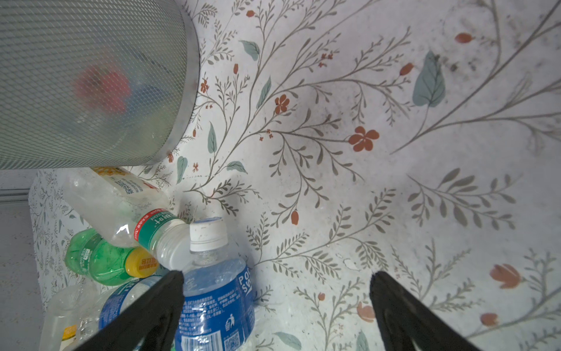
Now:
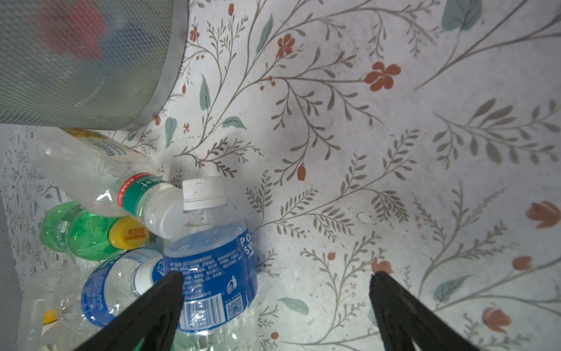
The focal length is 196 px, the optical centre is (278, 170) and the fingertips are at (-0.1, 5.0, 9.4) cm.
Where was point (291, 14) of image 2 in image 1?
[286, 78]
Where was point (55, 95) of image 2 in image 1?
[88, 145]
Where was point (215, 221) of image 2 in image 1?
[217, 261]
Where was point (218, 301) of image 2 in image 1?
[217, 337]
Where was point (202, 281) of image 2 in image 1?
[204, 319]
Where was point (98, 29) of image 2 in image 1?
[124, 91]
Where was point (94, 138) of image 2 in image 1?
[116, 175]
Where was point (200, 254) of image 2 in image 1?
[203, 294]
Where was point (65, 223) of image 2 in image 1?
[87, 251]
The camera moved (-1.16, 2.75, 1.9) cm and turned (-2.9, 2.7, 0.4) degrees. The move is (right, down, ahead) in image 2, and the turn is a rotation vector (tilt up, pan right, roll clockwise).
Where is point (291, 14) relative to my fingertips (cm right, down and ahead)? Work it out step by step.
In image 1: (286, 78)
Lens distortion: small
Corrected for the turn = (286, 78) rotated by (2.9, -2.7, -0.4) degrees = (276, 66)
Parallax in y = 66 − 14 = 52 px
Pixels from centre = 66 − 170 = -104 px
Depth = (focal length × move down − pixels from centre × move ahead) ÷ parallax = (196 × 2.75 − (-104) × 1.9) ÷ 52 = (539 − (-197.6)) ÷ 52 = 736.6 ÷ 52 = 14.2 cm
Right of the camera ≈ 0.9 cm
Down from the camera ≈ -10.6 cm
From the fingertips = (right, down, depth) − fingertips = (0.9, -10.6, 14.2) − (-0.1, 5.0, 9.4) = (1.0, -15.6, 4.8) cm
Would closing now pinch that exact spot? no
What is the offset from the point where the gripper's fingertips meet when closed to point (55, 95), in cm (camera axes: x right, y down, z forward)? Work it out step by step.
In image 1: (88, 145)
Lens distortion: small, but non-square pixels can throw off triangulation
Estimated depth ≈ 15.7 cm
Right of the camera ≈ -17.9 cm
Down from the camera ≈ -5.7 cm
From the fingertips = (right, down, depth) − fingertips = (-17.9, -5.7, 15.7) − (-0.1, 5.0, 9.4) = (-17.8, -10.7, 6.3) cm
Would closing now pinch that exact spot? no
